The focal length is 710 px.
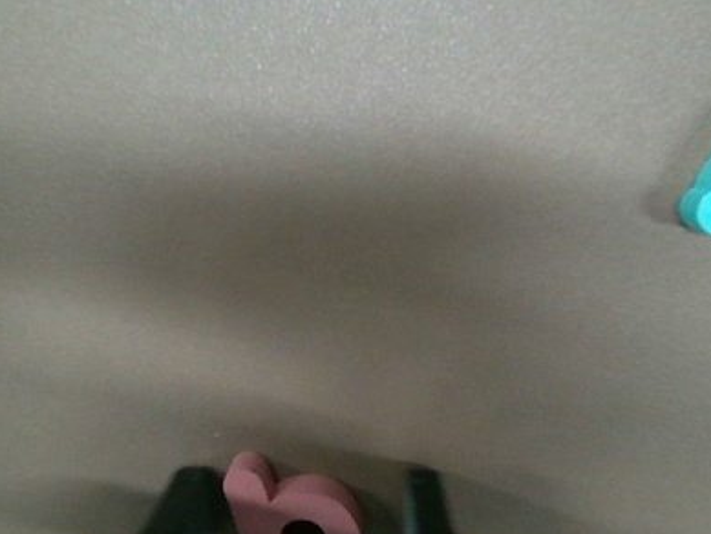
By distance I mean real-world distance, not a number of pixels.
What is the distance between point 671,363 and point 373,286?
0.066 m

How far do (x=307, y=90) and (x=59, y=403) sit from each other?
0.086m

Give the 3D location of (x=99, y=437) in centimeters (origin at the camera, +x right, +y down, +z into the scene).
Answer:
(-5.6, 3.7, 15.5)

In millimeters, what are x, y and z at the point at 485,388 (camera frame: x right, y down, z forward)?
(28, 26, 153)

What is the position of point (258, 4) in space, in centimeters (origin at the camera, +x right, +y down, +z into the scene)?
(-1.9, -5.1, 13.5)

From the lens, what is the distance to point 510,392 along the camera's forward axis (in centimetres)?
15.3

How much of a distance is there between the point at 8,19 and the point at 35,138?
0.077 ft

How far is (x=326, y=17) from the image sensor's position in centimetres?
13.6

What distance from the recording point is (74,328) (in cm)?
14.9

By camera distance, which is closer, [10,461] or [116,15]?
[116,15]

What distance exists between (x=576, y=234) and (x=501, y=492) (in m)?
0.060

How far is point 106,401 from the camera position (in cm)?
15.3

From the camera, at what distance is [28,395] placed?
153mm

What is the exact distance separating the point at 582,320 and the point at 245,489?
80 millimetres

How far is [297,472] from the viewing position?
158mm

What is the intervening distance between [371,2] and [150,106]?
0.048 meters

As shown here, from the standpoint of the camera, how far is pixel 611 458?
15.7 cm

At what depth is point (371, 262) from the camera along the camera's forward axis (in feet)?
0.481

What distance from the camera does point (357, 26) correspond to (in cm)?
13.6
